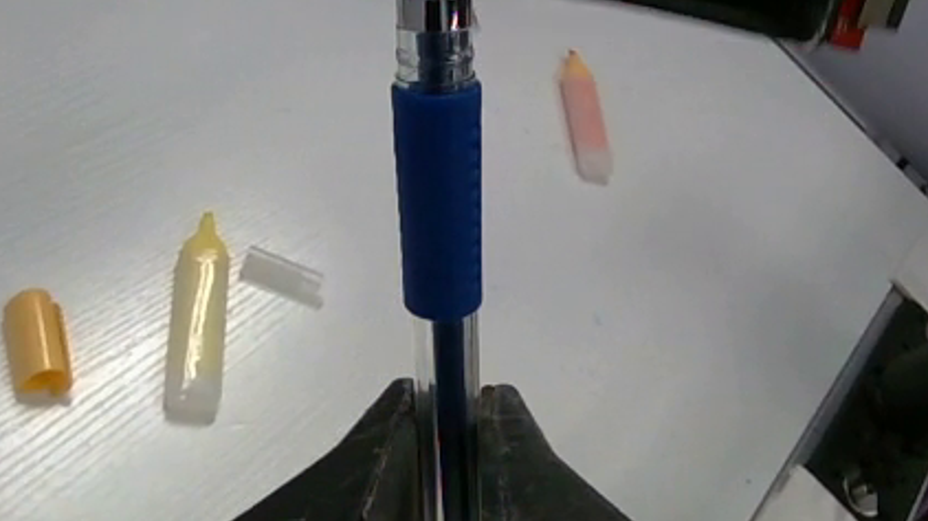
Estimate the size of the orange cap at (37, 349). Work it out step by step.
Physical size ≈ 4.3 cm
Edges: (28, 291), (45, 393)
Size in the image = √((45 − 28)² + (393 − 291)²) = 103 px
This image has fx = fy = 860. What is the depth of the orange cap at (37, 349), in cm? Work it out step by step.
Depth = focal length × physical size / size in the image = 860 × 4.3 / 103 = 35.9 cm
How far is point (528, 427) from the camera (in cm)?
11.8
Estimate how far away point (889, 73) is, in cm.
74.4
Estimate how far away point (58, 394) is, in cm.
36.2
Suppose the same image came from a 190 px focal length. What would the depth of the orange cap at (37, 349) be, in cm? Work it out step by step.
Depth = focal length × physical size / size in the image = 190 × 4.3 / 103 = 7.9 cm
